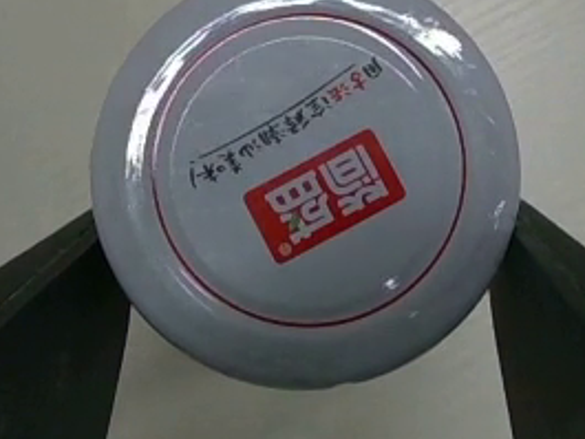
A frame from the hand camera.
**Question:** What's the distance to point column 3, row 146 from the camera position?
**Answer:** about 23.4 centimeters

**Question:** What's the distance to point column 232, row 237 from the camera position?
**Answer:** about 12.1 centimeters

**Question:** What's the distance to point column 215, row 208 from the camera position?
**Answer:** about 12.1 centimeters

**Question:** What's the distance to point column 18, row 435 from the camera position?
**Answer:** about 10.2 centimeters

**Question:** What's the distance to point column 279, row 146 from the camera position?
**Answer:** about 12.0 centimeters

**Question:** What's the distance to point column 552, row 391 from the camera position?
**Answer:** about 10.6 centimeters

